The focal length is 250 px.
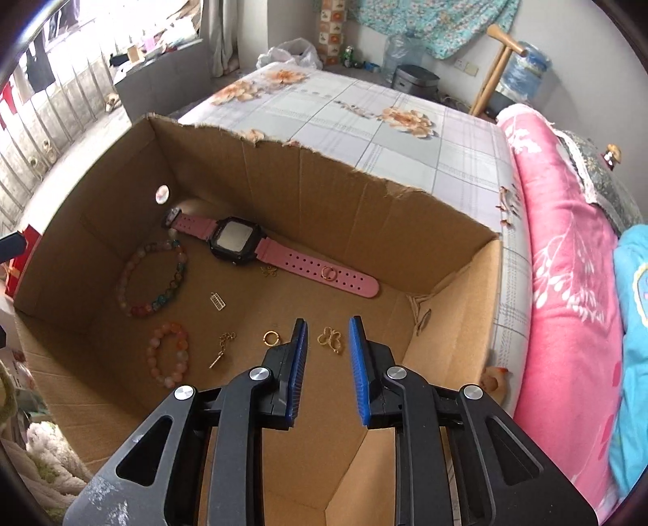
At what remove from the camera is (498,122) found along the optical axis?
0.49 meters

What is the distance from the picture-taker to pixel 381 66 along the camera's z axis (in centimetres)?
136.5

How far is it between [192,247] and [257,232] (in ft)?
0.23

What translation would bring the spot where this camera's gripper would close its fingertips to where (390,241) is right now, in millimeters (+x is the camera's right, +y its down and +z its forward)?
(39, -53, 38)

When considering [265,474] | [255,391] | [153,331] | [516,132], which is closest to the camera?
[255,391]

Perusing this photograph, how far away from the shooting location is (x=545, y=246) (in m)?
0.25

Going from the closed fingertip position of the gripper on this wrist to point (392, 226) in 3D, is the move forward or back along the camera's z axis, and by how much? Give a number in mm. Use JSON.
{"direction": "forward", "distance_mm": 24}

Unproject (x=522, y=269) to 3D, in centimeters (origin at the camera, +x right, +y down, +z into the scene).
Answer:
(22.2, 0.4, 22.7)

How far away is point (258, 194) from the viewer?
18.7 centimetres

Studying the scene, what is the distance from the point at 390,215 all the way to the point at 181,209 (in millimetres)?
218

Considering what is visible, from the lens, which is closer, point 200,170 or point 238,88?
point 200,170

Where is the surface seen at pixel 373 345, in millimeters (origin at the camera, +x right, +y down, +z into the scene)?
(18, 33, 100)

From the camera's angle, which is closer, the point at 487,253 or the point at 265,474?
the point at 487,253

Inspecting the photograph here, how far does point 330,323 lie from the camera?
20.2 centimetres

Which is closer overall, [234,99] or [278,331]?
[278,331]

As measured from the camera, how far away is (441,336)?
0.14 m

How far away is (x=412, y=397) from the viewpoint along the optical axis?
6.6cm

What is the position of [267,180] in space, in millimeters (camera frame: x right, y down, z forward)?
(-46, -62, 168)

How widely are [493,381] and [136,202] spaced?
38.4cm

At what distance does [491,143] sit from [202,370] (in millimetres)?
531

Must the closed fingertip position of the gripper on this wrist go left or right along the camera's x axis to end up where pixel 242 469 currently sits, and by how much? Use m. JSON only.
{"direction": "left", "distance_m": 0.021}

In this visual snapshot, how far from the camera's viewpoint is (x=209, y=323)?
0.19 metres

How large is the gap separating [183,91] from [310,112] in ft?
4.45

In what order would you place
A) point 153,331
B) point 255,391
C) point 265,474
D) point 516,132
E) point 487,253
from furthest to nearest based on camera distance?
point 516,132 → point 153,331 → point 265,474 → point 487,253 → point 255,391

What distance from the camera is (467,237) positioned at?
12.8cm

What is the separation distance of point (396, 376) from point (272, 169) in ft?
0.47

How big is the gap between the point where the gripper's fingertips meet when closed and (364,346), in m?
0.04
